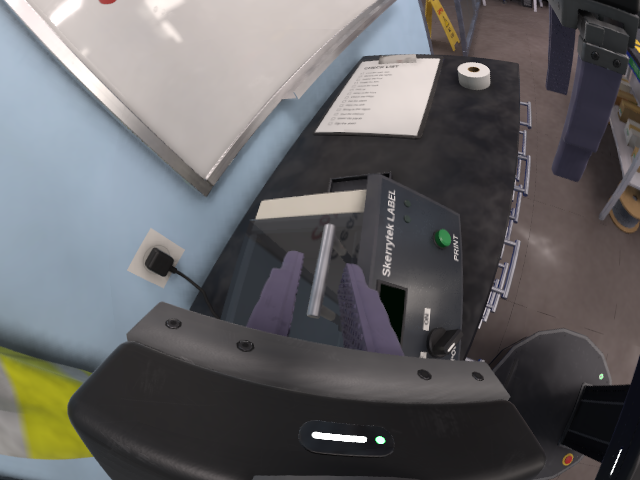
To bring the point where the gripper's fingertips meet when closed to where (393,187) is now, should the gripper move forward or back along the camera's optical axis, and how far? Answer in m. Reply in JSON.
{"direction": "forward", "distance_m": 0.073}

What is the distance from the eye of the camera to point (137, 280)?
0.360m

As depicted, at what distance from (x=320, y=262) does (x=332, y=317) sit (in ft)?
0.159

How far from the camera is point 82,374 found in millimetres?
258

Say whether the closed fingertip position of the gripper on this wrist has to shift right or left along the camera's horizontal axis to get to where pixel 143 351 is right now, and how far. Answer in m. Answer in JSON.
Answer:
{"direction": "left", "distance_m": 0.041}

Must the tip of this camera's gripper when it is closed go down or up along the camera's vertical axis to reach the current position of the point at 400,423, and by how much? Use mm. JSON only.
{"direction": "down", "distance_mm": 17}

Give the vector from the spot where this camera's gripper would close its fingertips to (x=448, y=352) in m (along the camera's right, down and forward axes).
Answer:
(0.103, 0.068, 0.004)

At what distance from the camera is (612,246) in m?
0.812

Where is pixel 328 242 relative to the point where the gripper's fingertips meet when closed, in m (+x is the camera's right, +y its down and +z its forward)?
(0.006, -0.021, 0.027)

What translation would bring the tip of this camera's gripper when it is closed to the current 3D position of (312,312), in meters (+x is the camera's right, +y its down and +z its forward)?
(-0.006, 0.029, 0.004)

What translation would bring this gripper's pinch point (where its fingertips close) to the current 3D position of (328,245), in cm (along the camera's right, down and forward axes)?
(0.6, -1.9, 2.7)

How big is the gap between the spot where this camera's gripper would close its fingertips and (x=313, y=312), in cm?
2.9

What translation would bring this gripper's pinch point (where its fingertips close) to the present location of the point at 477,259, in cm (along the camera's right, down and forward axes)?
(18.9, 0.0, 10.2)

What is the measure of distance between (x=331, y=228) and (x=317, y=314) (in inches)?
2.76

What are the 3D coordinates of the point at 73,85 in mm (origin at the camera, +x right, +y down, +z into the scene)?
(-314, -197, 198)

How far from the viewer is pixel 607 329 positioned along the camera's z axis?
68.7 cm

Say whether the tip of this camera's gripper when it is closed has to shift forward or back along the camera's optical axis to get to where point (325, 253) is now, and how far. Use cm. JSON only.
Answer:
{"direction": "forward", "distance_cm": 2.3}

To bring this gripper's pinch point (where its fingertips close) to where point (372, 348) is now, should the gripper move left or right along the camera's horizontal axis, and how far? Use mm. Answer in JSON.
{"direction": "right", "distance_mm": 19}

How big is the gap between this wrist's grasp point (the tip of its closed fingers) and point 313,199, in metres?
0.140
